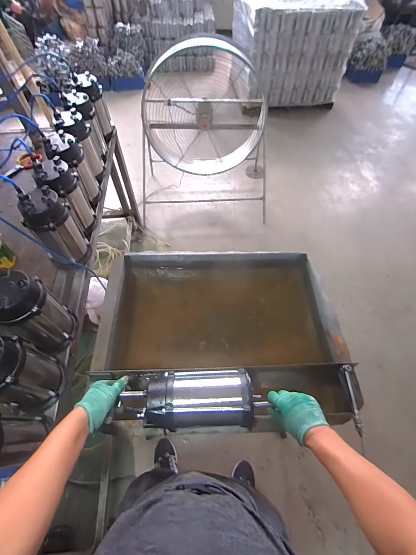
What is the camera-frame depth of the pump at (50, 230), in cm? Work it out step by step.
Opposite edges: (22, 191), (82, 263)
True size across the line of sight ≈ 31.5 cm
Apparent size = √((82 − 22)² + (263 − 191)²) = 94 px
Focal length ≈ 260 px
Depth = focal length × true size ÷ apparent size = 260 × 31.5 ÷ 94 = 87.1 cm
